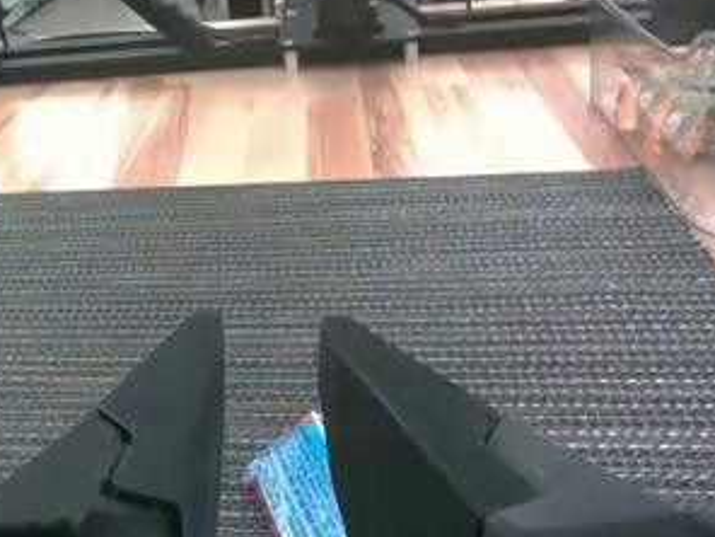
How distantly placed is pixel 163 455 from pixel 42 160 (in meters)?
0.556

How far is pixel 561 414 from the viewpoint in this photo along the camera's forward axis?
33.9 centimetres

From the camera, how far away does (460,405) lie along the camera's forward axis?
82 mm

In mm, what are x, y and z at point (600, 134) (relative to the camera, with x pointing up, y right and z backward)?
(94, 163, -578)

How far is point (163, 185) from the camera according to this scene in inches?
20.76

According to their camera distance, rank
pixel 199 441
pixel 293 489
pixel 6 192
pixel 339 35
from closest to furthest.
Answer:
1. pixel 199 441
2. pixel 293 489
3. pixel 6 192
4. pixel 339 35

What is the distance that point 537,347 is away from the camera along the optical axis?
376 mm

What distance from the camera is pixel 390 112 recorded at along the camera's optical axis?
62.9 cm

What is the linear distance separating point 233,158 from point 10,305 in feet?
0.690

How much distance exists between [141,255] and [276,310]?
0.101 m

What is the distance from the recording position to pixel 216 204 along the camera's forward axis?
1.641ft

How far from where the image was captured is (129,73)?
0.738 m

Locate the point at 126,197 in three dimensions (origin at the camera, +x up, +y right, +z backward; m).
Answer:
(0.047, -0.154, -0.510)

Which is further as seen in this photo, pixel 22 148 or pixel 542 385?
pixel 22 148

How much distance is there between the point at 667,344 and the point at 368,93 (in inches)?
14.14

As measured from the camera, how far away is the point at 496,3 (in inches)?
32.13

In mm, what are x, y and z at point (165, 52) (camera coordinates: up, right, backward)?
(210, -186, -736)

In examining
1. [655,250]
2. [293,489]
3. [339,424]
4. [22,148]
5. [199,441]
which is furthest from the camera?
[22,148]

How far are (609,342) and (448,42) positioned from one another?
44.4 cm

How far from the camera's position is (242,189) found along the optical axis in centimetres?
51.7

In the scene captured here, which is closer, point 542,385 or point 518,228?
point 542,385

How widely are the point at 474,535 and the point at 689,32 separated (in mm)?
653
